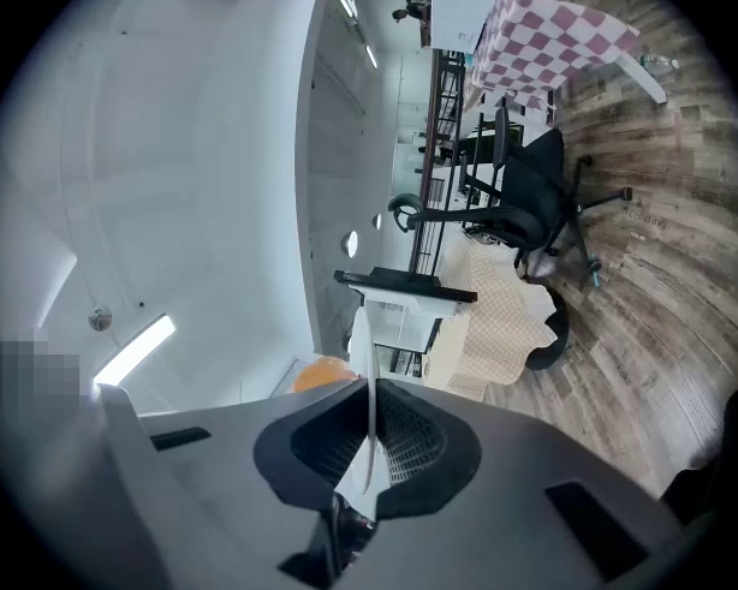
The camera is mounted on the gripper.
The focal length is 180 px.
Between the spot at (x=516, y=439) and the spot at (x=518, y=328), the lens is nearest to the spot at (x=516, y=439).
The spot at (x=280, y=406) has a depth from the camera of 7cm.
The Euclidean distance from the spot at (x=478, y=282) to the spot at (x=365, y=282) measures 44cm.
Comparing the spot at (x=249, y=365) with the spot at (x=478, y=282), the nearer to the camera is the spot at (x=478, y=282).
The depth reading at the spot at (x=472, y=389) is 71cm.
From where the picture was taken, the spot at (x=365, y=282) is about 57cm away.
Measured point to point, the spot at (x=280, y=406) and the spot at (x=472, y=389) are 91cm apart.
